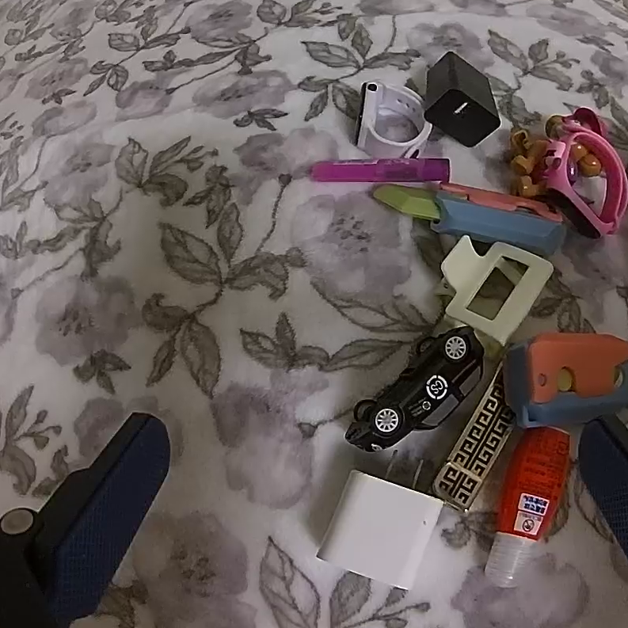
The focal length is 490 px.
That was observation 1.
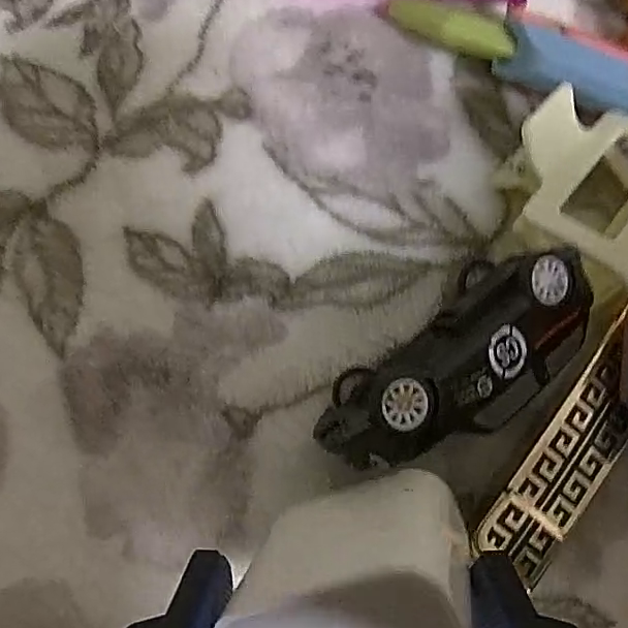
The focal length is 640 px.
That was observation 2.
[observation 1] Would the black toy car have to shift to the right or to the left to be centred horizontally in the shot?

left

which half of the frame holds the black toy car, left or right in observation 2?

right

